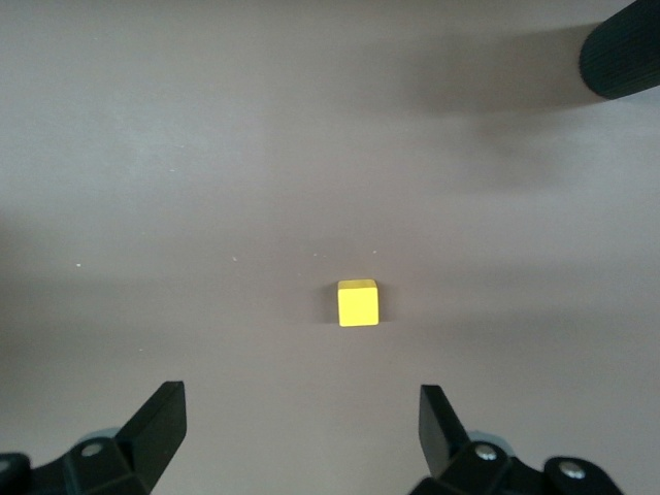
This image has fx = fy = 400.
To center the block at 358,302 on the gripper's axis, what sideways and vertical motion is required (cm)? To line the gripper up with the block at 358,302 in its own frame, it should move 4.6 centimetres to the right and 4.6 centimetres down.
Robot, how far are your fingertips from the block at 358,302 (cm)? The distance from the fingertips to the block at 358,302 is 33.9 centimetres.
